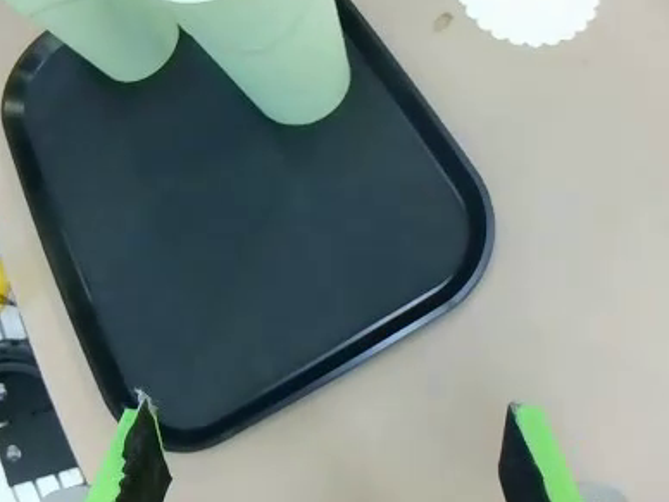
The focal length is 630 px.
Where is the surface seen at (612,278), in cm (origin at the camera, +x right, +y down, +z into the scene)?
(16.1, 1.6, 33.7)

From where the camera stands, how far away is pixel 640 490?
30.8cm

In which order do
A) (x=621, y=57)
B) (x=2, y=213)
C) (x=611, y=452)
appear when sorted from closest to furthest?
(x=611, y=452) → (x=621, y=57) → (x=2, y=213)

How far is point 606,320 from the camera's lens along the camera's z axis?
13.12 inches

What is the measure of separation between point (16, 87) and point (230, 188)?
0.698 ft

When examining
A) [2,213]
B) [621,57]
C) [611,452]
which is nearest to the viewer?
[611,452]

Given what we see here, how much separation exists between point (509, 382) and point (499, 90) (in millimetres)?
178

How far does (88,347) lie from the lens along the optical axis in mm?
376

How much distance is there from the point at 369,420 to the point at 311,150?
16.6 cm

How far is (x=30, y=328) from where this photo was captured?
399mm

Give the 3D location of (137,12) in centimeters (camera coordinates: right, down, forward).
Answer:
(-12.5, -15.1, 36.5)

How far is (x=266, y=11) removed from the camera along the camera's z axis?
0.258m

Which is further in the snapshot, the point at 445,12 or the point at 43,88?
the point at 43,88

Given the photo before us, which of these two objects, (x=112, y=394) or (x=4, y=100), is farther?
(x=4, y=100)

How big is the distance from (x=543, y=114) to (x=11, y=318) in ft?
1.723

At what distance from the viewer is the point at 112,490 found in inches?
4.29

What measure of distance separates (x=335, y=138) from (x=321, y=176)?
0.026 meters

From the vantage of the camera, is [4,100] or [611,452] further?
[4,100]

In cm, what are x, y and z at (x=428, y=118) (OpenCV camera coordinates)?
(5.6, -7.9, 36.5)

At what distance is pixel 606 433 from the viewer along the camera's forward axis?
12.58 inches

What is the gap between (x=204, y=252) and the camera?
1.262ft

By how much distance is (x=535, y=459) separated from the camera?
0.363 ft

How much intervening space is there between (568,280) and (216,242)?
21.3 cm
